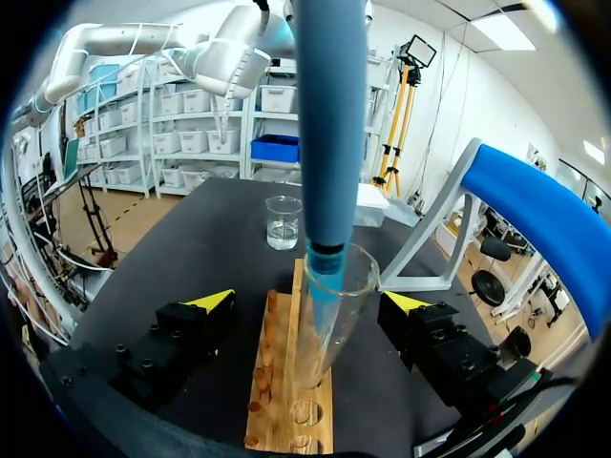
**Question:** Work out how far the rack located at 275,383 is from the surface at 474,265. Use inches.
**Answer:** ~94.5 in

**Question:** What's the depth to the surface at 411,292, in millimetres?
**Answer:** ~311 mm

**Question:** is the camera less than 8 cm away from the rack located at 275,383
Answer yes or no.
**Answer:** no

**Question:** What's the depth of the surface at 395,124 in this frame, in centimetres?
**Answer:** ~136.3 cm

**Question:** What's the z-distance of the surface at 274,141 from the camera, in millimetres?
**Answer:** ~2004 mm

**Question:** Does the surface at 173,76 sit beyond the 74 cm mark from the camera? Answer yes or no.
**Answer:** yes

